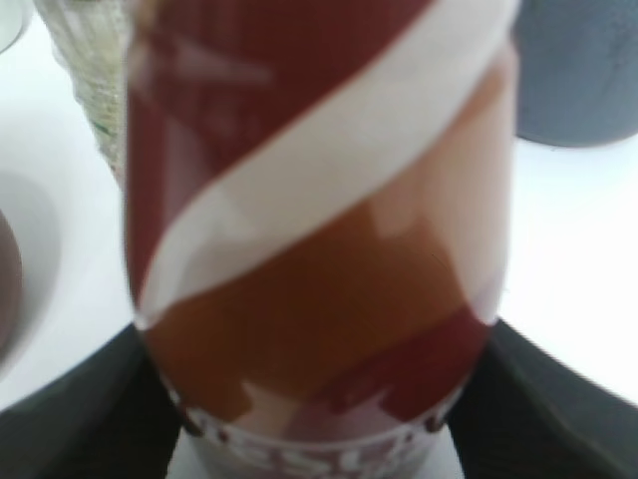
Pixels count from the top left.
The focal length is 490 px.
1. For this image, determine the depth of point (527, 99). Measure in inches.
7.3 in.
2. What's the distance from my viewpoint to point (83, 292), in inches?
6.0 in.
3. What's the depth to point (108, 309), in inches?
5.8 in.
